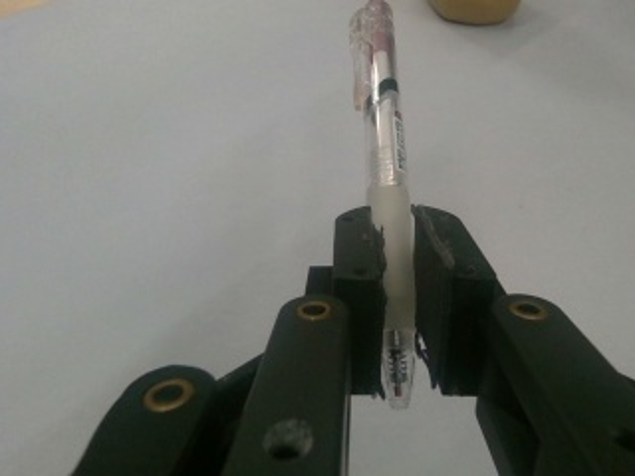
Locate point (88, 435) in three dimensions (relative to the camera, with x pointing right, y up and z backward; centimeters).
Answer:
(-7.8, -6.7, -15.2)

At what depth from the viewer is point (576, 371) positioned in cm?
5.8

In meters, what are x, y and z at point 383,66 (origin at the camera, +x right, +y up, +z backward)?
(0.022, 0.056, -0.138)

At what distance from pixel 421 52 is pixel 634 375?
23.5 centimetres

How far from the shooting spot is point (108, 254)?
0.20 metres

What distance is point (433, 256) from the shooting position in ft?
0.28

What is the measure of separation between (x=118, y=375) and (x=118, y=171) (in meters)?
0.11

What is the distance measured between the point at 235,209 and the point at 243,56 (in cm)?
13.5

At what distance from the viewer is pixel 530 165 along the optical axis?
22.7cm

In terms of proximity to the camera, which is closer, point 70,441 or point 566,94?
point 70,441

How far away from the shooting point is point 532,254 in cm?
19.2

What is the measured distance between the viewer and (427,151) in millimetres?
235

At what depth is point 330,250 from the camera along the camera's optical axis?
19.6cm

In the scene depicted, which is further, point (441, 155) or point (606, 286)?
point (441, 155)

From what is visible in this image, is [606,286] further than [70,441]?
Yes

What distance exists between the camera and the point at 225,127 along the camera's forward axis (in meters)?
0.25

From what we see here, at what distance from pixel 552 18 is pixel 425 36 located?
0.369ft

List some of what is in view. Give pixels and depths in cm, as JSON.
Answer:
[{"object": "pen", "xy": [385, 169], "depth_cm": 11.0}]
